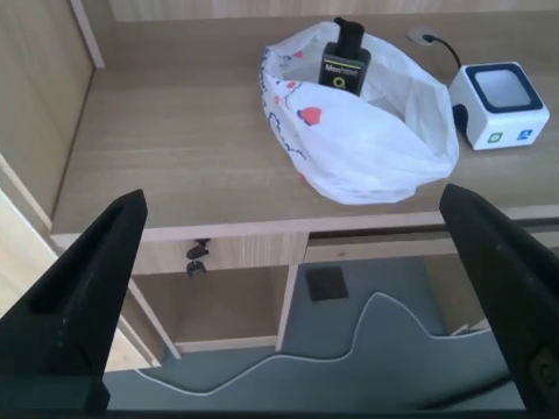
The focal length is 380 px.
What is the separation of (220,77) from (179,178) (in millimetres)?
222

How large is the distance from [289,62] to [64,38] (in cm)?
32.3

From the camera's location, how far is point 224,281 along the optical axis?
1.03 metres

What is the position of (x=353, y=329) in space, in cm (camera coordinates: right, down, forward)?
(21.4, 35.4, 111.3)

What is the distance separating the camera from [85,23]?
1.839 ft

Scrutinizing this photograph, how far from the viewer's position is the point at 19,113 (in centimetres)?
39.3

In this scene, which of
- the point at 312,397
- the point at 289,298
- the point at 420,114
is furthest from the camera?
the point at 312,397

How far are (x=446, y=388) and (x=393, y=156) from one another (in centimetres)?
87.2

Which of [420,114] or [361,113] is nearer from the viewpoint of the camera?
[361,113]

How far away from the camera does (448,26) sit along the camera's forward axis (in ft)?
2.50

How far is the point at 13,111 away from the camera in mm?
383

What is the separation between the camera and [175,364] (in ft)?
3.34

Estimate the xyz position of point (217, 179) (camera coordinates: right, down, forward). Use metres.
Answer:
(-0.083, -0.038, 0.500)

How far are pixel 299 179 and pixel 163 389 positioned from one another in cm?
77.8

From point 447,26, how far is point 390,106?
0.30 meters

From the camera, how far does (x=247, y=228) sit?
46.9 cm

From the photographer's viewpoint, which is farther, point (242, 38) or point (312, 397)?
point (312, 397)

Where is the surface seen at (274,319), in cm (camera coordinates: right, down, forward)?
(-1.4, 28.8, 97.9)

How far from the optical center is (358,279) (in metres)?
1.21

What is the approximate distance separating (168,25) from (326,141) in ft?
1.52

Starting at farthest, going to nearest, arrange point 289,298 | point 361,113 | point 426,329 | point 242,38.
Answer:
point 426,329, point 289,298, point 242,38, point 361,113

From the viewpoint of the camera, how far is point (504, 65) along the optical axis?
578mm

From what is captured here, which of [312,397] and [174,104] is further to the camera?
[312,397]
